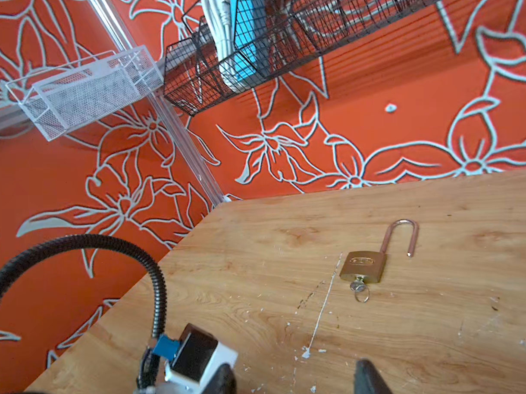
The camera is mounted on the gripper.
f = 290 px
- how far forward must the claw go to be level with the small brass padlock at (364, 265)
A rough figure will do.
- About 28 centimeters
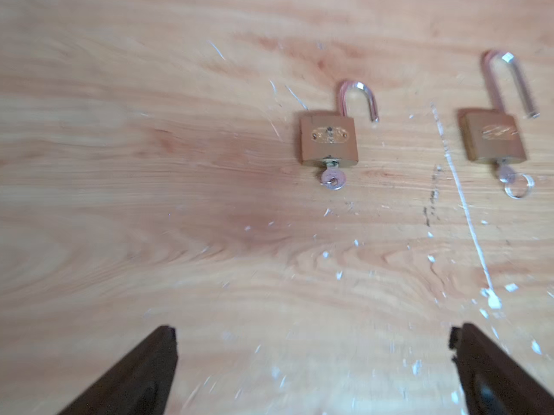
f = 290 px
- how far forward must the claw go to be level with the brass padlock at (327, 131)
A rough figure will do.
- About 18 centimeters
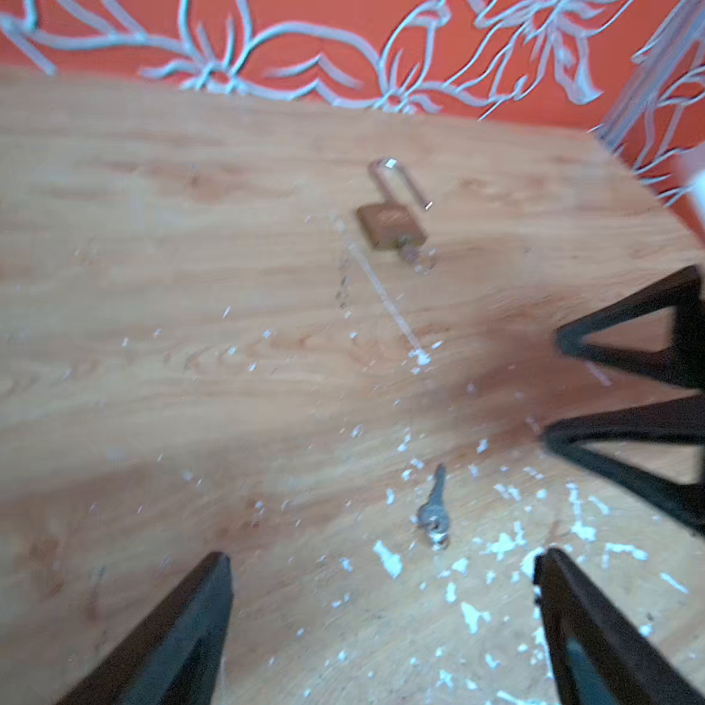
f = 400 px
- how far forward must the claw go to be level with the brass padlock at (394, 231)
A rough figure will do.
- About 32 centimeters
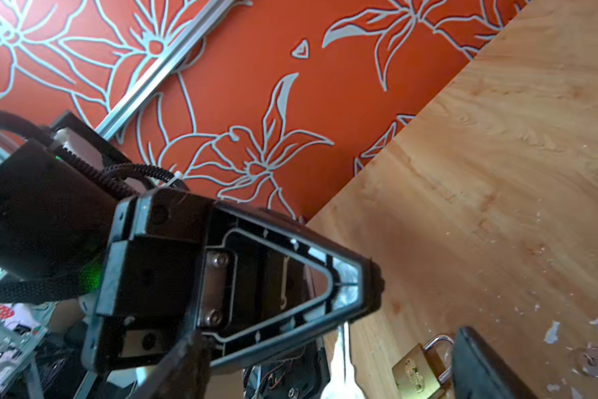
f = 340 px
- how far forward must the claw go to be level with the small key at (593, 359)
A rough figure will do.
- About 10 centimeters
